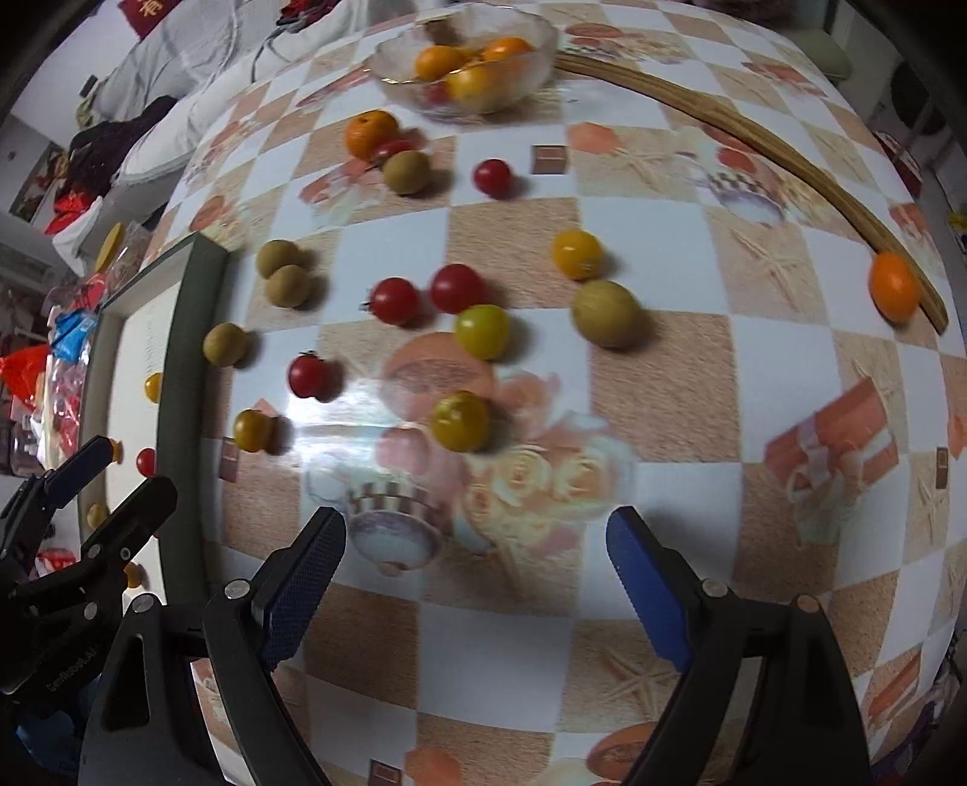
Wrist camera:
Prompt: How wide does the yellow tomato at (461, 418) measure? Tell me briefly.
Response: It measures about 2.1 centimetres.

Prompt: Which would the camera see as farther away: the orange at (374, 126) or the yellow tomato at (461, 418)? Tell me briefly.
Response: I'd go with the orange.

